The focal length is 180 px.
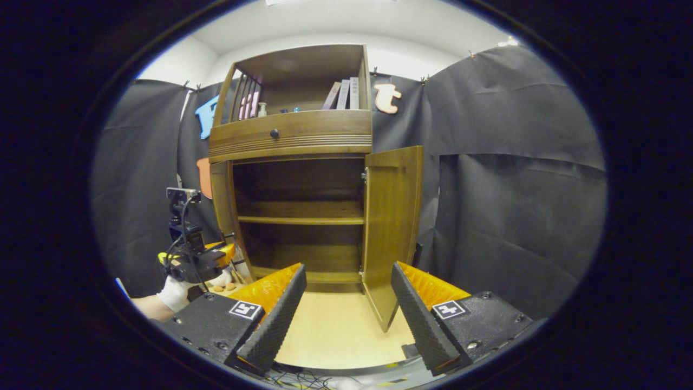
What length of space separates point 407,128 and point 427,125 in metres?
0.19

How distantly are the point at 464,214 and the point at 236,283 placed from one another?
125.3cm

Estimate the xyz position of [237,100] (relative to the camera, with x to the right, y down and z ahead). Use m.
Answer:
(-0.532, -0.546, 0.582)

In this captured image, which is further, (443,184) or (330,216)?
(443,184)

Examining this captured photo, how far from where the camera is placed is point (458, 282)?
75.3 cm

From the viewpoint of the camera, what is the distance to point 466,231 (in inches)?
30.61

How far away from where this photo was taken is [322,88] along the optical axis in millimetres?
777

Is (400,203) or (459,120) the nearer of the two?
(400,203)

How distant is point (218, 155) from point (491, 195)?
3.767 ft

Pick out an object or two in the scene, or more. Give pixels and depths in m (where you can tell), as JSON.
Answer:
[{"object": "shoe cabinet", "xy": [292, 135], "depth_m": 0.466}, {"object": "floor", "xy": [335, 330]}]

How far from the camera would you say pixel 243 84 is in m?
0.54

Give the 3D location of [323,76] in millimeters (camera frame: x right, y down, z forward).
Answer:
(-130, -762, 715)

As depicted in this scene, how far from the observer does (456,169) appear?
36.15 inches

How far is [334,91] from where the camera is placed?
646mm

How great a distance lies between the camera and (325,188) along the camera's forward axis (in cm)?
87.0

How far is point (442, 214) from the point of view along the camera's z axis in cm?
108.3

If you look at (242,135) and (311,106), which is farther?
(311,106)

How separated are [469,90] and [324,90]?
839mm
